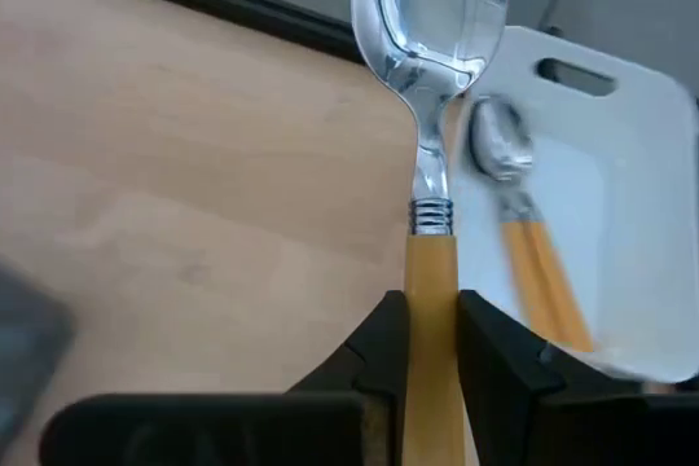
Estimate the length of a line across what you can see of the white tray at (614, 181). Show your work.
True size ≈ 21.7 cm
Opposite edges: (557, 39), (694, 373)
Size in pixels = √((694 - 557)² + (373 - 39)²) = 361 px
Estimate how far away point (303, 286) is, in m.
0.265
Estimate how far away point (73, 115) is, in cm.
27.9
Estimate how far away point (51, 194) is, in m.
0.257
